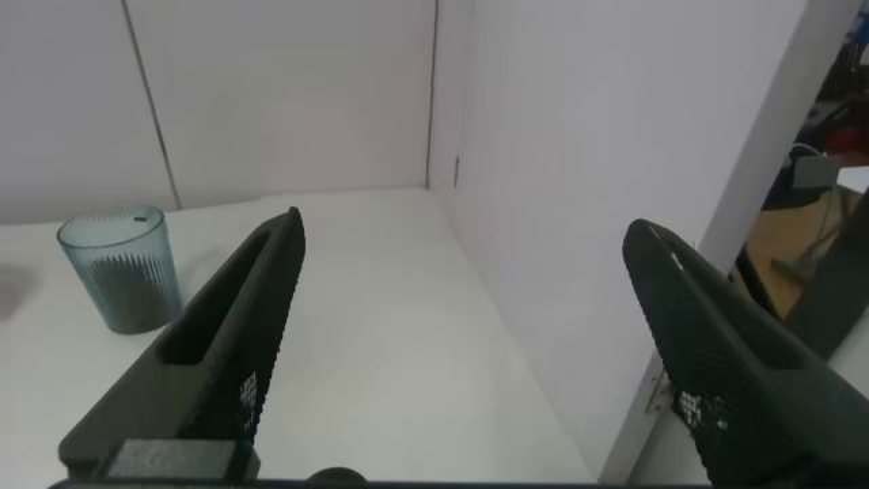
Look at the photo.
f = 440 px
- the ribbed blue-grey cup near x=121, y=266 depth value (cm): 41.0
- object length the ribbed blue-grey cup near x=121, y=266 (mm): 127
